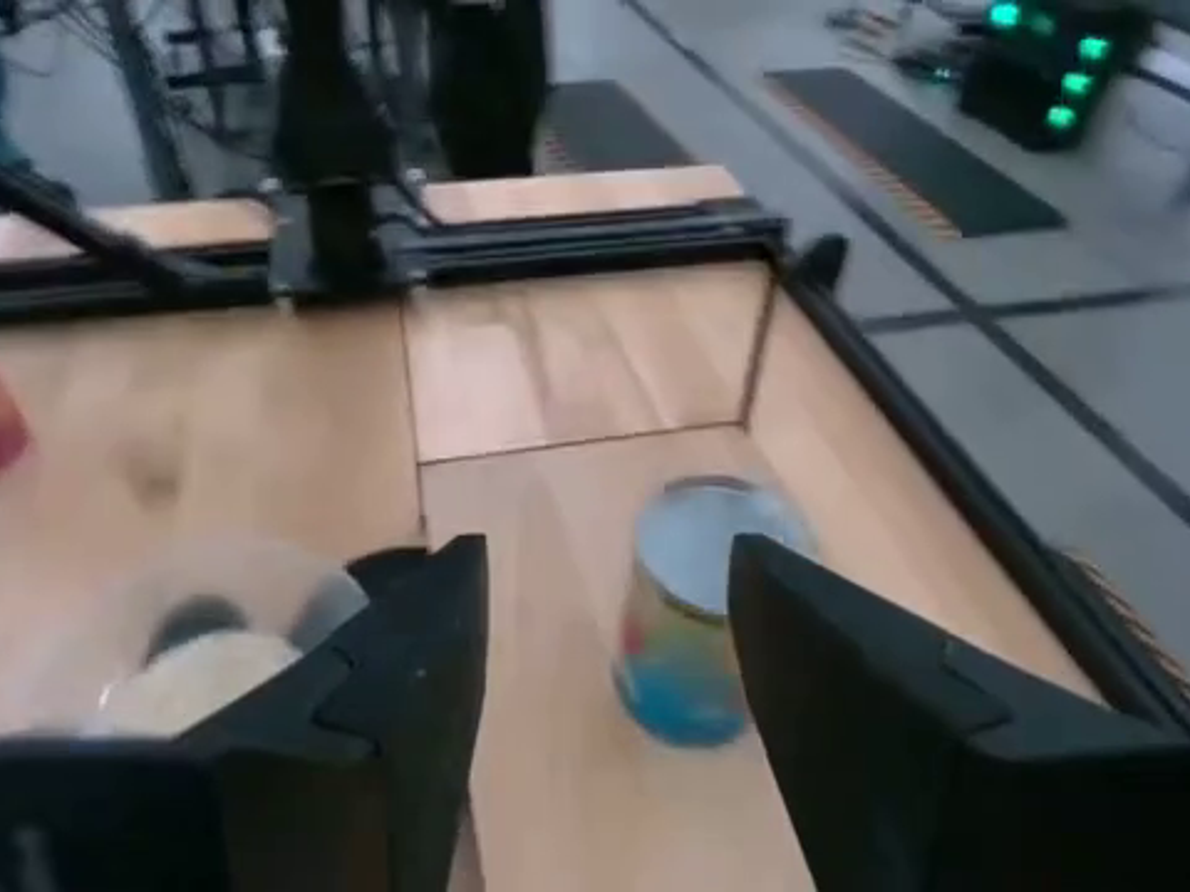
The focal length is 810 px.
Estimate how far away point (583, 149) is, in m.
3.126
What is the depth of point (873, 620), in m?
0.078
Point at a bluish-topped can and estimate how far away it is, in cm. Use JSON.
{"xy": [695, 623], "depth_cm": 29.7}
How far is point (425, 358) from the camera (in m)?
0.615
